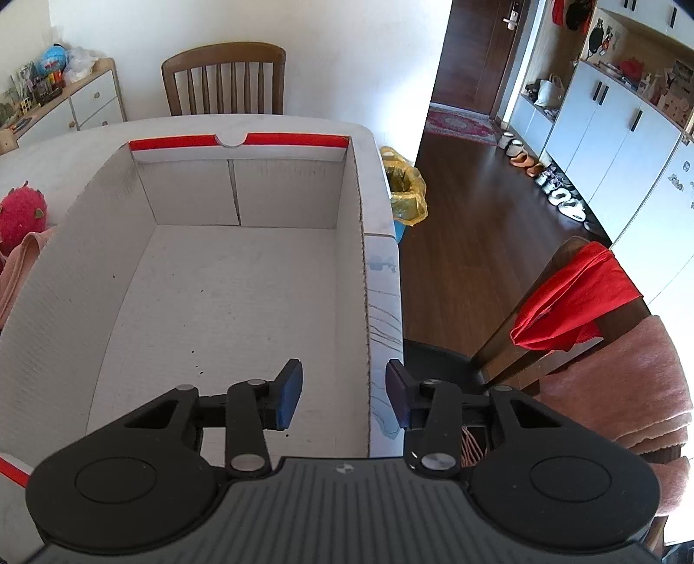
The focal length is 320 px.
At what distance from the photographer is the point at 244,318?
0.25m

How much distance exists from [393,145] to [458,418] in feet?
4.31

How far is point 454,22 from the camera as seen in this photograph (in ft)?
5.94

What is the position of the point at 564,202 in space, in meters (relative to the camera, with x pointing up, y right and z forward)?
(0.544, 1.393, 1.644)

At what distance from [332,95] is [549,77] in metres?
2.19

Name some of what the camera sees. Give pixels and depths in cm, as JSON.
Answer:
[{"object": "wooden chair", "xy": [233, 54], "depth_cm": 81.1}]

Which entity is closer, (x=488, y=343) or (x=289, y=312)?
(x=289, y=312)

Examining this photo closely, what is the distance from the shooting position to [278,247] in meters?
0.29

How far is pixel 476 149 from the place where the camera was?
2008 mm

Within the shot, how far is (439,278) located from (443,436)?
1.24 m

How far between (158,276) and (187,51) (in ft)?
3.24

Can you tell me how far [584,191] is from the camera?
1.52 meters

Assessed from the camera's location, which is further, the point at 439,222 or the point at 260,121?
the point at 439,222

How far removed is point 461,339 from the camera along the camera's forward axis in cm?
108.3

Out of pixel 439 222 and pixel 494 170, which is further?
pixel 494 170

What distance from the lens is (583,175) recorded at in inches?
59.21

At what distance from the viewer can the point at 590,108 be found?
130.7 cm

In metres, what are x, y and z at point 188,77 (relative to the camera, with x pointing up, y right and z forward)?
(0.739, -0.541, 0.859)
